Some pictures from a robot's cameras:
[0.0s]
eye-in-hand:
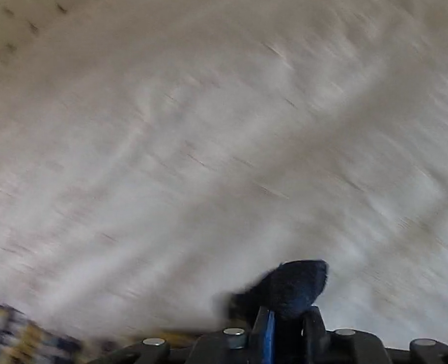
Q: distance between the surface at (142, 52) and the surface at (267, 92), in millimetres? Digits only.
438
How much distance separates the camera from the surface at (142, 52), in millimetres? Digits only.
781
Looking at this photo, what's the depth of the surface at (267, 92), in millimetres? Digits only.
463
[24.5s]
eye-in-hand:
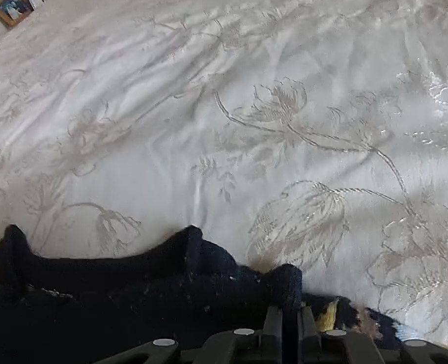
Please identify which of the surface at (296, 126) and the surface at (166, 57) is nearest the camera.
surface at (296, 126)
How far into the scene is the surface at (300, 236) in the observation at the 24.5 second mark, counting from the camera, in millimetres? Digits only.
174
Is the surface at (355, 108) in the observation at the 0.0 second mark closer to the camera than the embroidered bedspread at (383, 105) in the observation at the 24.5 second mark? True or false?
False.
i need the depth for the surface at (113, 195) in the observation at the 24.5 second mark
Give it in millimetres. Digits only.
248
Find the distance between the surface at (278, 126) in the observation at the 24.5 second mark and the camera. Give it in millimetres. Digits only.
232
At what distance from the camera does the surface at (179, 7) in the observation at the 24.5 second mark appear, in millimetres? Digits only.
475
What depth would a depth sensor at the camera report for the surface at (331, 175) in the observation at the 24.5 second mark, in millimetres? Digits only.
192
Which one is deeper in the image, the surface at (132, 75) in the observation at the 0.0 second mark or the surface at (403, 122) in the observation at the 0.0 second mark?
surface at (132, 75) in the observation at the 0.0 second mark
